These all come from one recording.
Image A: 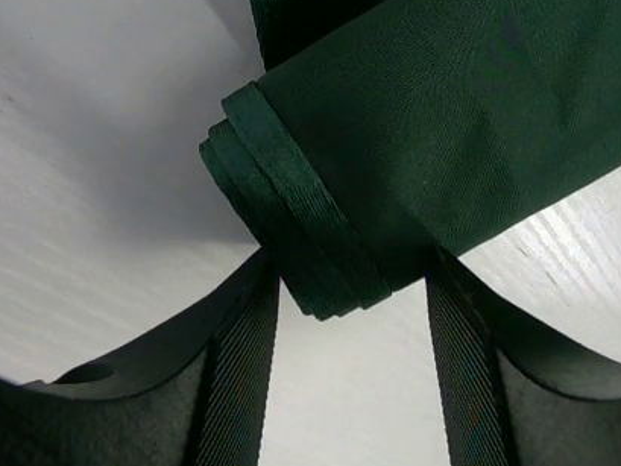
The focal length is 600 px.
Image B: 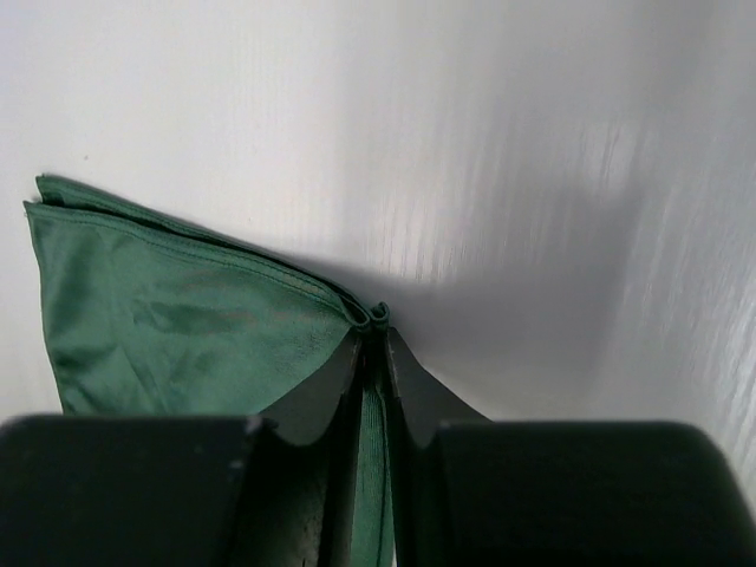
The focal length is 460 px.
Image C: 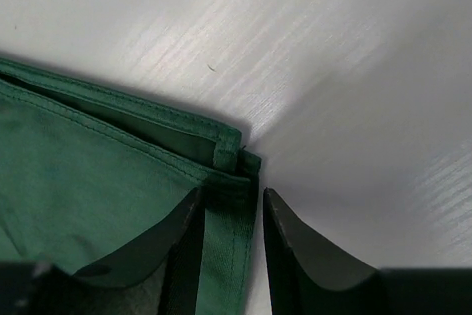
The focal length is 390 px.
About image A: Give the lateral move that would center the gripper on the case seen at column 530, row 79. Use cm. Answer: right by 3.9
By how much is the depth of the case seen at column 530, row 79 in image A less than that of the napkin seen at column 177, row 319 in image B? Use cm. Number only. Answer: 7.4
